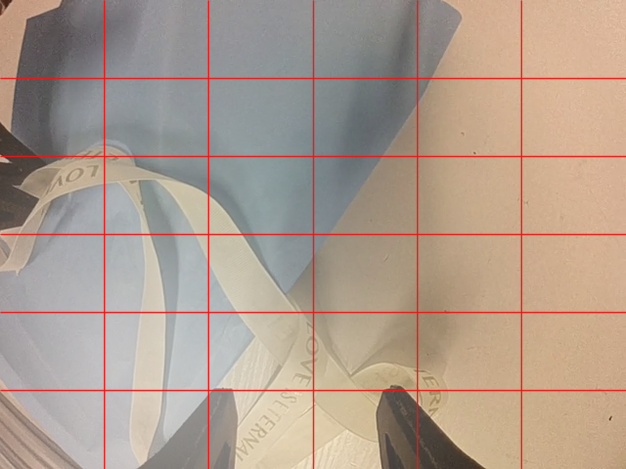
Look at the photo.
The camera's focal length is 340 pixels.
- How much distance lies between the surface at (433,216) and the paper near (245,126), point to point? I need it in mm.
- ~109 mm.
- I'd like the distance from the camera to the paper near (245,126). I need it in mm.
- ~157 mm.
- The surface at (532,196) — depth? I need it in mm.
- ~165 mm.
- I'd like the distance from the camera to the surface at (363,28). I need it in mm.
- ~154 mm.
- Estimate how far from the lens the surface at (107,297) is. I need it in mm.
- ~165 mm.
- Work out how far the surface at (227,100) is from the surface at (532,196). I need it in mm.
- ~177 mm.
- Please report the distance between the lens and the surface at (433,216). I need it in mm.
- ~174 mm.
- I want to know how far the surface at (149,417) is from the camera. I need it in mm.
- ~159 mm.
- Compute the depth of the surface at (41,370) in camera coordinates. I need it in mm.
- ~159 mm.
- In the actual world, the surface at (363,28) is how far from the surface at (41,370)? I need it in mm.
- ~281 mm.
